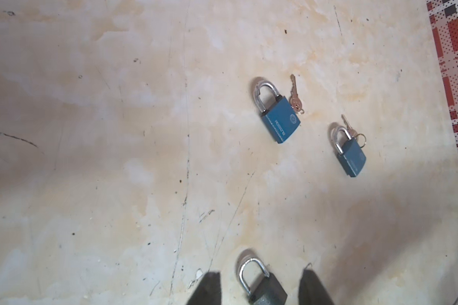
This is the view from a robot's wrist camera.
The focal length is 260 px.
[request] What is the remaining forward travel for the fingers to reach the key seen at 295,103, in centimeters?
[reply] 23.0 cm.
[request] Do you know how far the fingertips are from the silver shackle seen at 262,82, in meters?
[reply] 0.210 m.
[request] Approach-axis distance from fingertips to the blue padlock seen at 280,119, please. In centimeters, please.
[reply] 19.1 cm.
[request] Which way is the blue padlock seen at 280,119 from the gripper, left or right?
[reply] Right.
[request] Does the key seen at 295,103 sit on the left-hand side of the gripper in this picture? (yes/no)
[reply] No.
